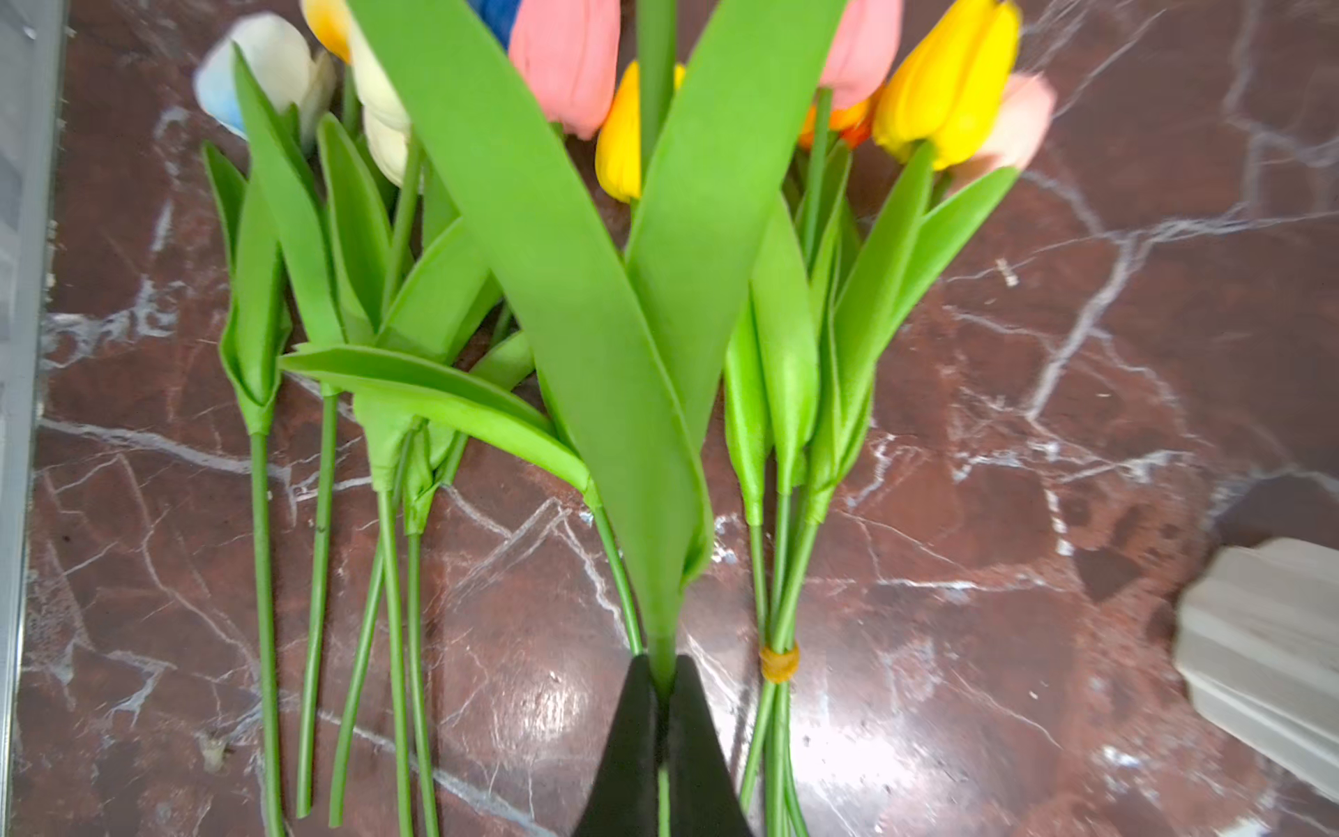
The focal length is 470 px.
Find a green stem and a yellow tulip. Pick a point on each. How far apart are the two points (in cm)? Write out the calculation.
Green stem: at (323, 498), depth ≈ 19.5 cm
Yellow tulip: at (946, 88), depth ≈ 14.1 cm
Offset in the image plane ≈ 25.8 cm
Depth offset = 19.5 − 14.1 = 5.4 cm
Total distance = √(offset in the image plane² + depth offset²) = √(25.8² + 5.4²) = 26.4 cm
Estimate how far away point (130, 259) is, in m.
0.195
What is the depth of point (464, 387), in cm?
15.7
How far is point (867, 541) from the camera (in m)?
0.202
